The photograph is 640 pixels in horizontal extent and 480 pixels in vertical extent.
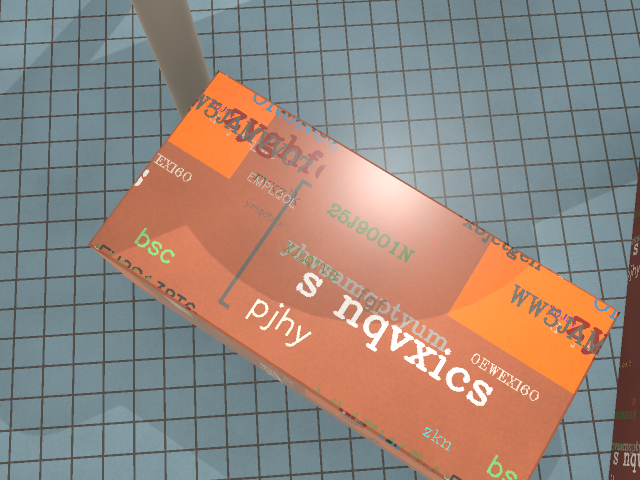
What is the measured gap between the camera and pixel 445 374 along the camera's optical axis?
0.194 metres

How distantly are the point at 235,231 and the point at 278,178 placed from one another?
0.020m

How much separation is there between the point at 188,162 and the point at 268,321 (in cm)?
5.1

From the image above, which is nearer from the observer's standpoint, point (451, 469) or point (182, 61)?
point (451, 469)

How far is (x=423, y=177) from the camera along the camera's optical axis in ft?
0.932

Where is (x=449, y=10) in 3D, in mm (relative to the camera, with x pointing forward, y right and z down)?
(303, 54, -95)

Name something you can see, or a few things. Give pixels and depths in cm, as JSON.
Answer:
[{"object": "box", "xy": [356, 289], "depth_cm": 20.0}]

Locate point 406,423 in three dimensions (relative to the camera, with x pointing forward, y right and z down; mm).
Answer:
(191, 23, 48)

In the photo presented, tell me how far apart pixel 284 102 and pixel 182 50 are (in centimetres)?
7.6

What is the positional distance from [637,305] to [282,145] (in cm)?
14.3

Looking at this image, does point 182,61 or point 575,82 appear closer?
point 182,61

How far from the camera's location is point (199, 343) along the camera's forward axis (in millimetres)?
267

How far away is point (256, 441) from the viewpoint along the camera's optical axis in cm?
25.8

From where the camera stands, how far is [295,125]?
0.695 ft

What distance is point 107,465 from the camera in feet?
0.839

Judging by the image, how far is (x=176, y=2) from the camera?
199mm

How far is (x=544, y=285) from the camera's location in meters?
0.200

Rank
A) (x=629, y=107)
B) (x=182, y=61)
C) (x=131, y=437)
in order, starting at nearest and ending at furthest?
(x=182, y=61), (x=131, y=437), (x=629, y=107)
